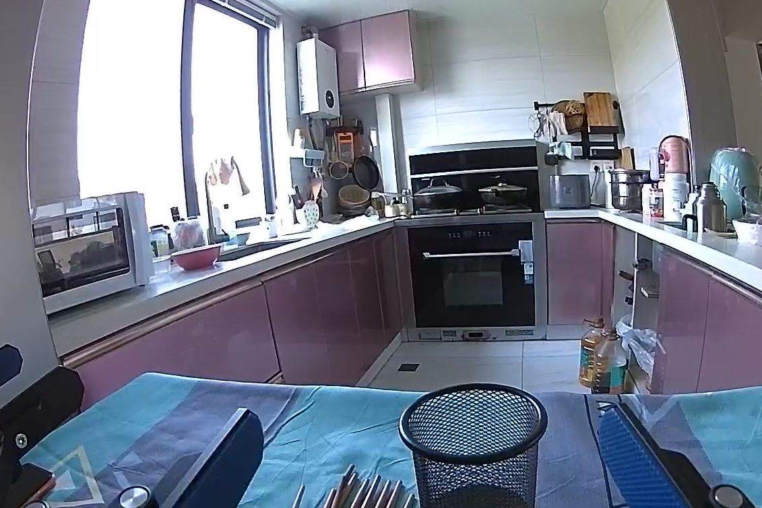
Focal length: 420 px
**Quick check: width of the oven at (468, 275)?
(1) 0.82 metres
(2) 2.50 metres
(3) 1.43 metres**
1

